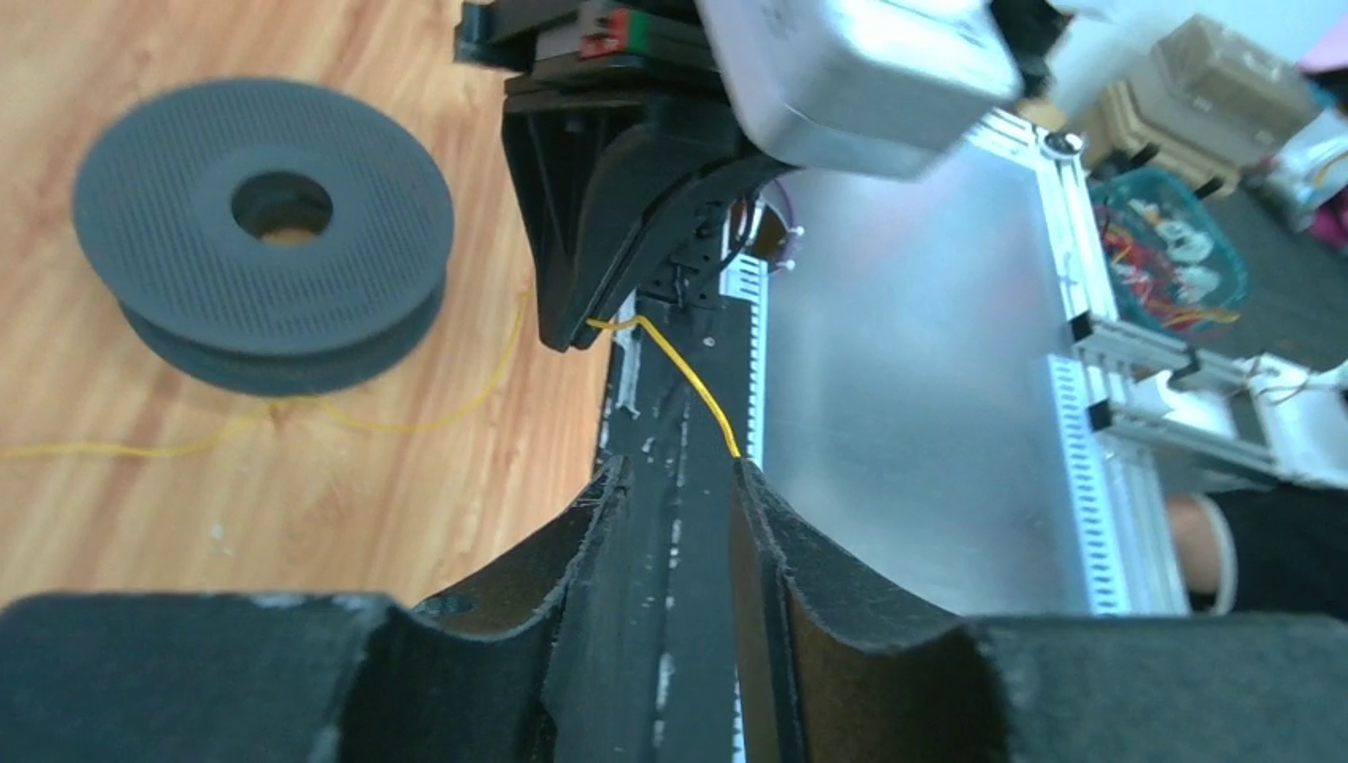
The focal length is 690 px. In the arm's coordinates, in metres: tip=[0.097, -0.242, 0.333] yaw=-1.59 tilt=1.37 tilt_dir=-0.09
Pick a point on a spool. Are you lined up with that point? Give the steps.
Spool: pixel (264, 207)
Spot straight below the gripper: (512, 638)
Offset right in the image ≈ -0.194 m
Offset up in the image ≈ 0.249 m
Image right, in the arm's axes = (cos(yaw), sin(yaw)) = (cos(-1.59), sin(-1.59)) = (-0.019, -1.000)
Image up, in the arm's axes = (-sin(yaw), cos(yaw)) = (1.000, -0.019)
Move = offset right × image right + offset up × image up = -0.194 × (-0.019, -1.000) + 0.249 × (1.000, -0.019) = (0.253, 0.189) m
Goal = tip + move = (0.097, -0.242) + (0.253, 0.189) = (0.350, -0.053) m
Distance to move = √(0.253² + 0.189²) = 0.316 m
Lined up (within 0.02 m)? 0.316 ≥ 0.02, so no
